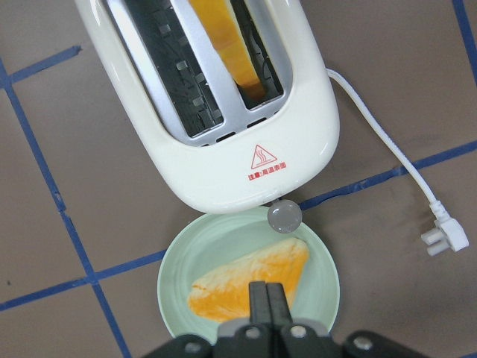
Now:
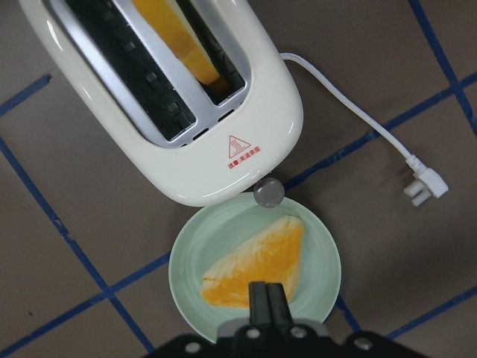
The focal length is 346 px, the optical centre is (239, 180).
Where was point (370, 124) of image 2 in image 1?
[399, 159]
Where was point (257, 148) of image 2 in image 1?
[283, 164]
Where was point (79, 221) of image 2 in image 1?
[79, 200]
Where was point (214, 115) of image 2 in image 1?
[244, 119]
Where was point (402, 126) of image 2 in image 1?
[433, 168]
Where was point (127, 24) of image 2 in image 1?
[170, 7]
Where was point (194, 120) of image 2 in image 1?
[220, 120]
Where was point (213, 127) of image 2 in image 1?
[240, 133]
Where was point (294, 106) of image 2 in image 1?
[331, 126]
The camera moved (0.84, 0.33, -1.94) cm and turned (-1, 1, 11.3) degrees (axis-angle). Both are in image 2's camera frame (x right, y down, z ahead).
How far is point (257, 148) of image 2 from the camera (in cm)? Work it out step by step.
Match in image 1: (283, 164)
Lens distortion: small
Corrected for the turn = (283, 164) rotated by (1, -1, -11.3) degrees = (272, 150)
Disparity in x = 272 - 257 = 15 px
Pixels from centre = 272 - 239 = 33 px
Depth = (focal length * move right - pixels from centre * move ahead) / disparity = (346 * 0.84 - 33 * (-1.94)) / 15 = (290.64 - (-64.02)) / 15 = 354.66 / 15 = 23.6 cm
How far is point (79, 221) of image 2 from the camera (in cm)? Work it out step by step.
Match in image 1: (79, 200)
Lens distortion: small
Corrected for the turn = (79, 200) rotated by (1, -1, -11.3) degrees = (78, 226)
Disparity in y = 226 - 221 = 5 px, too small to triangulate
Estimated depth ~ 40.9 cm
